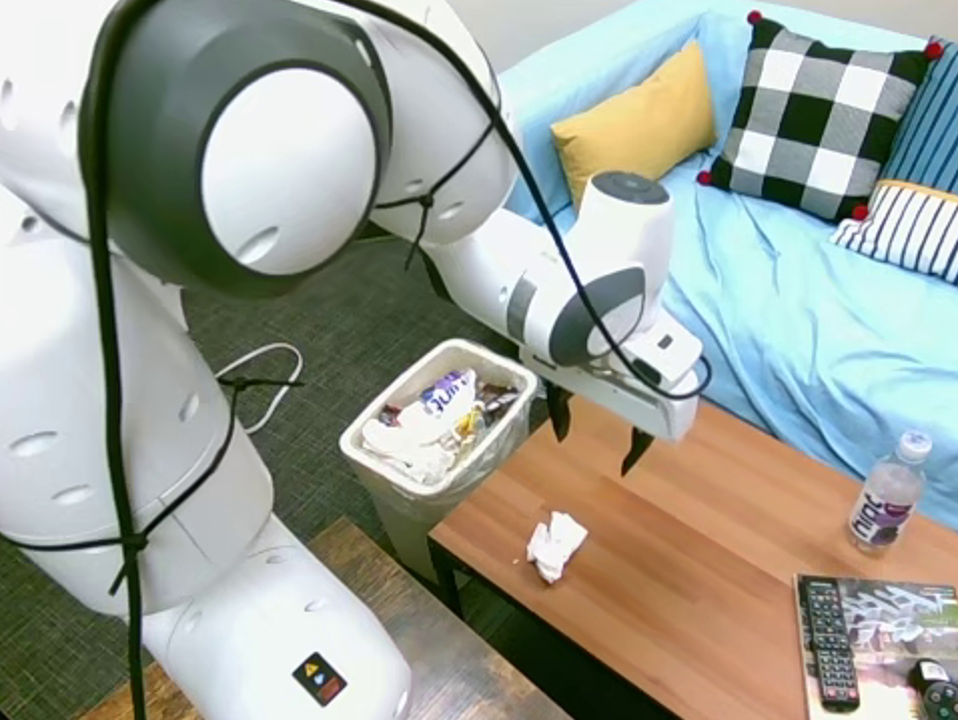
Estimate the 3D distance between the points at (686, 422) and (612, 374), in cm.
8.8
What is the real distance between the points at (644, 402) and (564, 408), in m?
0.125
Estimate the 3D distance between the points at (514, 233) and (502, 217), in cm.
2.4
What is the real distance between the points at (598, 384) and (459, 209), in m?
0.397
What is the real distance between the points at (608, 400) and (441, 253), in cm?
25.8
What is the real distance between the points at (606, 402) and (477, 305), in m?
0.209
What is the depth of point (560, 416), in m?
0.891
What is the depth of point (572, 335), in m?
0.623
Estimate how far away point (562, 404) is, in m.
0.876
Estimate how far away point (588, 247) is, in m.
0.631
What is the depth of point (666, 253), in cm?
68.6
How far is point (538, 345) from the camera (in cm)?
64.0
